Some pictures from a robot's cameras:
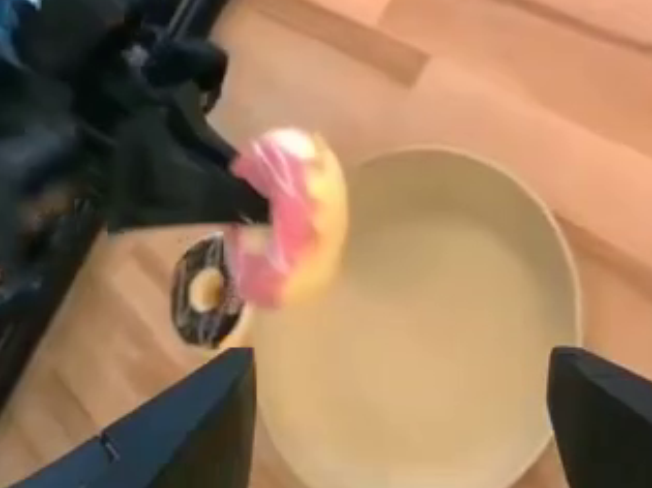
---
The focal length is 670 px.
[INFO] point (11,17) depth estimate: 31.0 cm
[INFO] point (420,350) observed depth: 36.5 cm
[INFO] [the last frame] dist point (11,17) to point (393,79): 21.5 cm
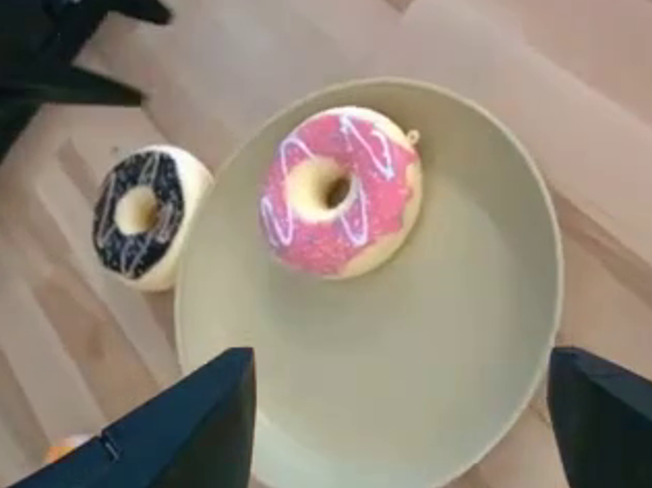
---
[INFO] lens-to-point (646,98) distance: 28.4 cm
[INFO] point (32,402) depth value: 43.4 cm
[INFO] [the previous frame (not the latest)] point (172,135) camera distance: 33.1 cm
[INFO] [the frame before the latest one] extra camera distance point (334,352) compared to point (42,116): 8.7 cm
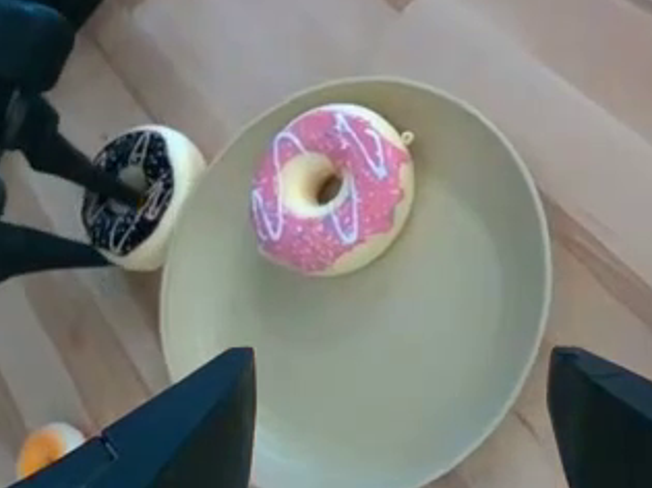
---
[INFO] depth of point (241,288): 36.2 cm
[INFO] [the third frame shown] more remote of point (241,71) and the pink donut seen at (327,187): point (241,71)
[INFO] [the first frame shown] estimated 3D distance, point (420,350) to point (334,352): 5.9 cm
